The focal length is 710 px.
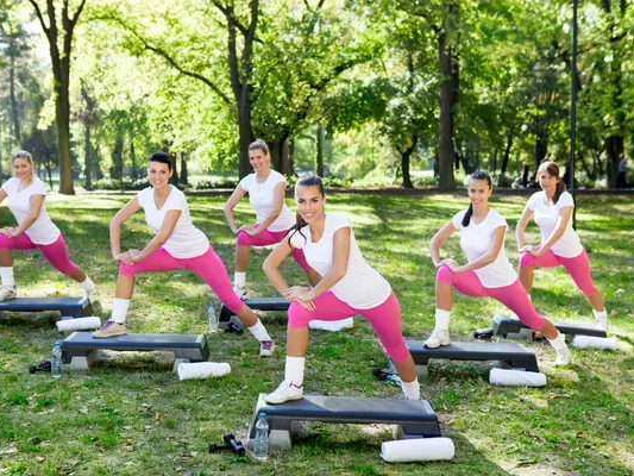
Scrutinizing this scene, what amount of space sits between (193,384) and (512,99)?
111 ft

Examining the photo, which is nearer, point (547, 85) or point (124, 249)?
point (124, 249)

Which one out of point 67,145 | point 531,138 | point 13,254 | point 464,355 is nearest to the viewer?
point 464,355

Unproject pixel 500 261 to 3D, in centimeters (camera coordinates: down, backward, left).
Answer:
(23, -705, -182)

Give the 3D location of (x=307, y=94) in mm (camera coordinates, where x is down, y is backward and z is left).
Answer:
(-6703, -33029, 446)

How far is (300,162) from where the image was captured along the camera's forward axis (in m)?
66.1

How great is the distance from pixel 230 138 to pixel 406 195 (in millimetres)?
9673

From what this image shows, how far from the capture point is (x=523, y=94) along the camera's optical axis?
37177 mm

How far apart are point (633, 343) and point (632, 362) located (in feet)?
2.62

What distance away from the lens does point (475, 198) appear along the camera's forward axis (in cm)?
694

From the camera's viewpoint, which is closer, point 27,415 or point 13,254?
point 27,415

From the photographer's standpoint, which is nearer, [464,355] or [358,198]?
[464,355]

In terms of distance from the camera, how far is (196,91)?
3430 centimetres

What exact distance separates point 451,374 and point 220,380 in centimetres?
239

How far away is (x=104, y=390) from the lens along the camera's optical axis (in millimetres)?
6524

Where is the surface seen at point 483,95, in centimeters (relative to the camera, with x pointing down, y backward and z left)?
(-778, -3873, -911)

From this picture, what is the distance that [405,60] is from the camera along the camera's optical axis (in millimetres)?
35785

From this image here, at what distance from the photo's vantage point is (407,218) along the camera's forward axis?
2241 centimetres

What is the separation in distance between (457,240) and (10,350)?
12.4 m

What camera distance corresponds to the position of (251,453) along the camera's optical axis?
5215 mm

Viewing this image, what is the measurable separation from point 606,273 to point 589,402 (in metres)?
7.41

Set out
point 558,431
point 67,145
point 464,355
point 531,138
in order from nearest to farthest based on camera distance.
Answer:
1. point 558,431
2. point 464,355
3. point 67,145
4. point 531,138

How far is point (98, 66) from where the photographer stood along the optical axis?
34264 millimetres
